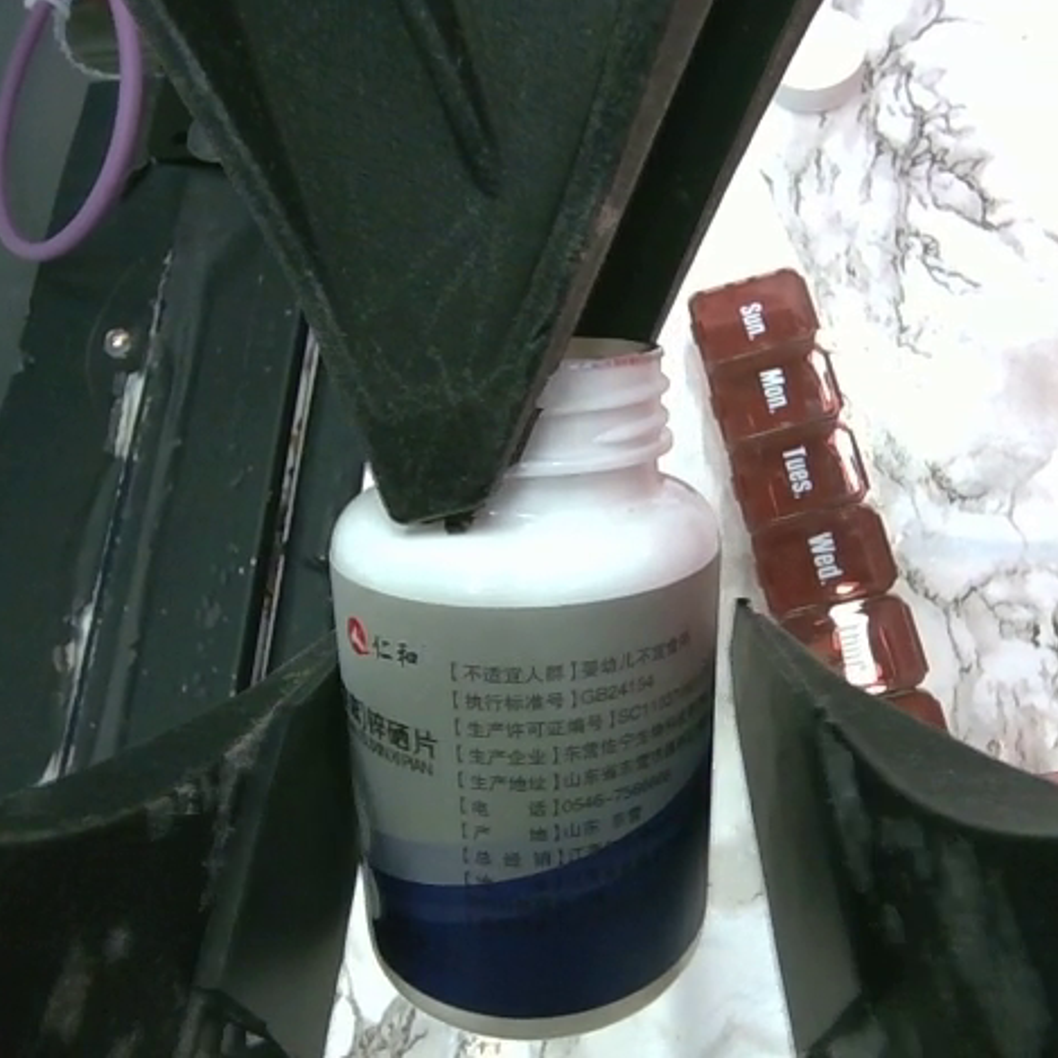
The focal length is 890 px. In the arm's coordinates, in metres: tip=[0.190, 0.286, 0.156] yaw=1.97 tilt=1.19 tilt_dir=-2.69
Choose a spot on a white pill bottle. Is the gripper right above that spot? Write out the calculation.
White pill bottle: at (533, 743)
Spot straight below the gripper: (558, 638)
Offset right in the image ≈ 0.005 m (measured in the arm's xy plane; from this camera angle, the point appears left of the landing spot)
Offset up in the image ≈ -0.021 m
Image right, in the arm's axes = (cos(yaw), sin(yaw)) = (cos(1.97), sin(1.97)) = (-0.389, 0.921)
Image up, in the arm's axes = (-sin(yaw), cos(yaw)) = (-0.921, -0.389)
Move = offset right × image right + offset up × image up = 0.005 × (-0.389, 0.921) + (-0.021) × (-0.921, -0.389) = (0.017, 0.013) m
Target = tip + move = (0.190, 0.286) + (0.017, 0.013) = (0.207, 0.299) m
Length of the move = √(0.017² + 0.013²) = 0.021 m
Lined up (within 0.02 m)? 0.021 ≥ 0.02, so no
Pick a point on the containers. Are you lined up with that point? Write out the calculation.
Containers: at (804, 483)
Spot straight below the gripper: (558, 638)
Offset right in the image ≈ 0.056 m
Offset up in the image ≈ 0.068 m
Image right, in the arm's axes = (cos(yaw), sin(yaw)) = (cos(1.97), sin(1.97)) = (-0.389, 0.921)
Image up, in the arm's axes = (-sin(yaw), cos(yaw)) = (-0.921, -0.389)
Move = offset right × image right + offset up × image up = 0.056 × (-0.389, 0.921) + 0.068 × (-0.921, -0.389) = (-0.084, 0.025) m
Target = tip + move = (0.190, 0.286) + (-0.084, 0.025) = (0.106, 0.311) m
Length of the move = √((-0.084)² + 0.025²) = 0.088 m
Lined up (within 0.02 m)? 0.088 ≥ 0.02, so no
